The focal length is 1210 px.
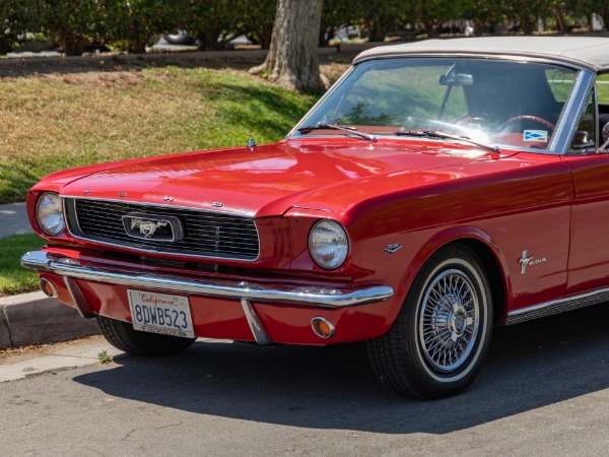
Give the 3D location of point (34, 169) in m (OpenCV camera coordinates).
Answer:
(-2.67, -0.59, 11.96)

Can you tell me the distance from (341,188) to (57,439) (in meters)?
1.68

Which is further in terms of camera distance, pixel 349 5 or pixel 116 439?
pixel 349 5

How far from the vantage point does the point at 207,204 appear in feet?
17.9

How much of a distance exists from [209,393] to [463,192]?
1601mm

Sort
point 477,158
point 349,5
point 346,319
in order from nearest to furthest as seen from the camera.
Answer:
point 346,319
point 477,158
point 349,5

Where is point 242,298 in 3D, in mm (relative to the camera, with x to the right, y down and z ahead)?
(-276, 307, 5355)

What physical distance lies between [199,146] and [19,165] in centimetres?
215

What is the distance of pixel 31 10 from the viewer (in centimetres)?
1519

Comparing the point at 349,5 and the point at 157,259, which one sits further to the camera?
the point at 349,5

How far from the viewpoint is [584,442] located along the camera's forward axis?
5.18m

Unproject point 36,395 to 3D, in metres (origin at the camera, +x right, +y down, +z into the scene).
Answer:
(-1.35, 0.84, 6.11)

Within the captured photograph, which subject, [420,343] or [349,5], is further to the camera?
[349,5]

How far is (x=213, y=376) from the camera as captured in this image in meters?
6.37

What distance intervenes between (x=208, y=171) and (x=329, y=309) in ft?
3.96

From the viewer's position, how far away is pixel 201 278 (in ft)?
18.1

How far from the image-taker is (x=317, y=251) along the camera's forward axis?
529cm

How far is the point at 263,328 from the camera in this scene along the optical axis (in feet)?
17.8

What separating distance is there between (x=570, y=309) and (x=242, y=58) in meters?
11.6

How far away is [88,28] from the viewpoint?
15883 mm

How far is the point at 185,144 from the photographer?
43.5ft

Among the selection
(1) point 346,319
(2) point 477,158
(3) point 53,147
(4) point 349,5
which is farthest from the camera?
(4) point 349,5

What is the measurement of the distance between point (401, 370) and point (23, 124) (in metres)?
8.36
